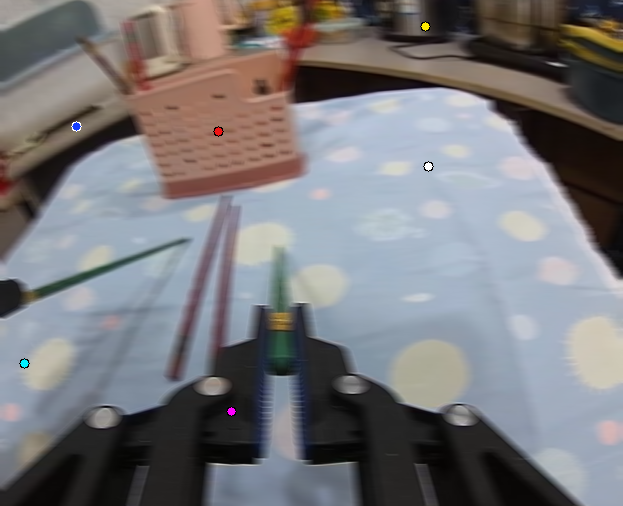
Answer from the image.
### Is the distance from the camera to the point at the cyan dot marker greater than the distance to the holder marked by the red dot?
no

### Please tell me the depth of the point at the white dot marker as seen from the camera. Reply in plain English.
The depth is 395 millimeters.

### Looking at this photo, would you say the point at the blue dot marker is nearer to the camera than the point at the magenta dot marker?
no

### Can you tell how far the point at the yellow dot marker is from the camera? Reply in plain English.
873 millimeters or so.

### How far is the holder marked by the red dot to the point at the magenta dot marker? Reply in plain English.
Roughly 361 millimeters in a straight line.

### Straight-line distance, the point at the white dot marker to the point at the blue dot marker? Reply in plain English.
Roughly 748 millimeters.

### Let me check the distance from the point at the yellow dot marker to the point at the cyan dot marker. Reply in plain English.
Close to 1192 millimeters.

